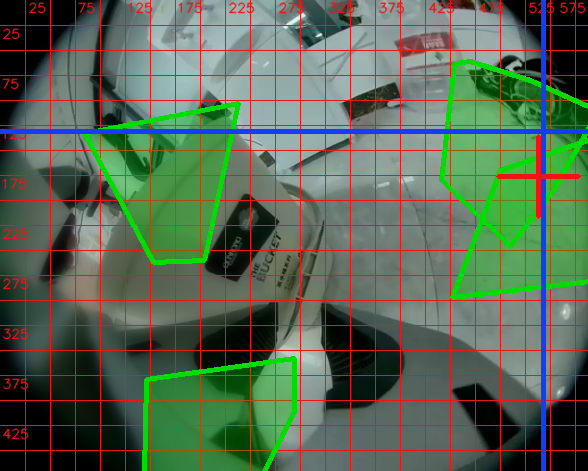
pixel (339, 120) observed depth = 34.1 centimeters
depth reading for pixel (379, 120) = 38.6 centimeters
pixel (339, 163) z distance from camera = 37.8 centimeters
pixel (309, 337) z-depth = 18.0 centimeters
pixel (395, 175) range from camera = 23.7 centimeters
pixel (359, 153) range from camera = 34.9 centimeters
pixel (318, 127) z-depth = 37.2 centimeters
